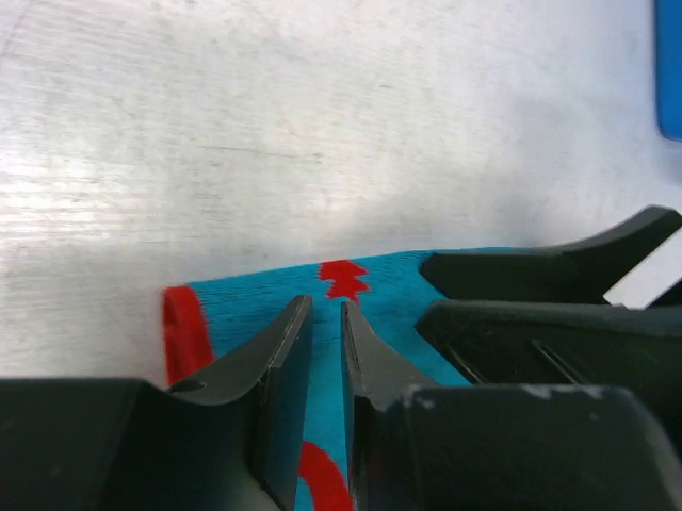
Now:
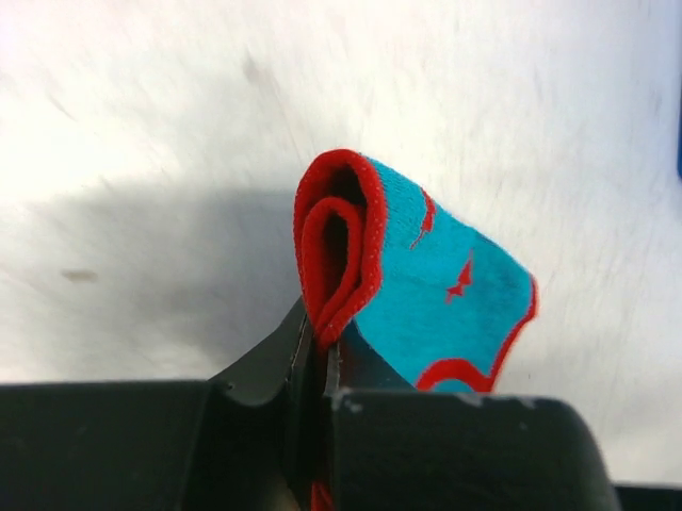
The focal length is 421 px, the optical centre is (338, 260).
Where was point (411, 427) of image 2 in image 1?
on the gripper
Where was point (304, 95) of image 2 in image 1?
out of view
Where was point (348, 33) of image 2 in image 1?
out of view
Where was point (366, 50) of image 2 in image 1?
out of view
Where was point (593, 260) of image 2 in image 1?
[584, 195]
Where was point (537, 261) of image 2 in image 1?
[528, 178]
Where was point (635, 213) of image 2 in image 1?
[621, 156]
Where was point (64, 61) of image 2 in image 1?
out of view
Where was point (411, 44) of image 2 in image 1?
out of view
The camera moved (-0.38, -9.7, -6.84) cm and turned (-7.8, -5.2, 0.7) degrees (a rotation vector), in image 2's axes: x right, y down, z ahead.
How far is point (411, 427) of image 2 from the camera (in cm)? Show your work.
In image 1: it moves with the camera, so can't triangulate
Depth ≈ 3.1 cm
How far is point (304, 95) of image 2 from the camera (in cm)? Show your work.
In image 1: out of view, so can't triangulate
Depth ≈ 22.6 cm
